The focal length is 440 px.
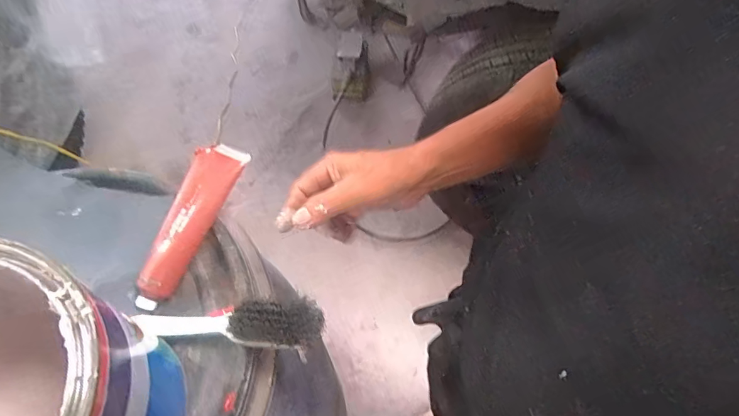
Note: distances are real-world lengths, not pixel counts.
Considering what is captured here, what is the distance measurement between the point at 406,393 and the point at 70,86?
1450 mm

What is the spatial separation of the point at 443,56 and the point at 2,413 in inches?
72.46

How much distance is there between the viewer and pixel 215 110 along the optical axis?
1986 millimetres

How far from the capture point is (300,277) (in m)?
1.44

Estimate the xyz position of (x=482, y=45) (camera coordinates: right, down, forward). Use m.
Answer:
(0.290, -0.416, 1.126)

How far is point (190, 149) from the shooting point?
6.221 ft

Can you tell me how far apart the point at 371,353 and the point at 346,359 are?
79mm

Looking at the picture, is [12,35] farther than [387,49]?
No

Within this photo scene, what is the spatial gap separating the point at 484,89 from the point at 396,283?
74.7 cm

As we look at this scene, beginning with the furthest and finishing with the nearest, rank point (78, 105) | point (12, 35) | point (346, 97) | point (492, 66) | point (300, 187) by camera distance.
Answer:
point (346, 97)
point (78, 105)
point (12, 35)
point (492, 66)
point (300, 187)

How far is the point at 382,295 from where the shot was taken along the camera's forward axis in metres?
1.47

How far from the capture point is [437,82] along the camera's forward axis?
6.214 ft

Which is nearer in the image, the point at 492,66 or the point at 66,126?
the point at 492,66

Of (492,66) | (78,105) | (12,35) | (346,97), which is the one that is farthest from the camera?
(346,97)

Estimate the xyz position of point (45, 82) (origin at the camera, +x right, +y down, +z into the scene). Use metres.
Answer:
(-1.006, -0.391, 1.366)

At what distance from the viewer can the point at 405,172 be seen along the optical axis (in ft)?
1.34

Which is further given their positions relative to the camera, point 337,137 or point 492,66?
point 337,137

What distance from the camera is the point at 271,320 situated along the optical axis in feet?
1.21

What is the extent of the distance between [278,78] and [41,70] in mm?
893

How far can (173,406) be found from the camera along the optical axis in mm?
374

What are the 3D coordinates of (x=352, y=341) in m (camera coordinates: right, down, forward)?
(-0.054, 0.414, 1.364)

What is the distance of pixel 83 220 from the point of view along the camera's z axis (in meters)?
0.47

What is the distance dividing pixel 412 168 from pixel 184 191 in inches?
9.22
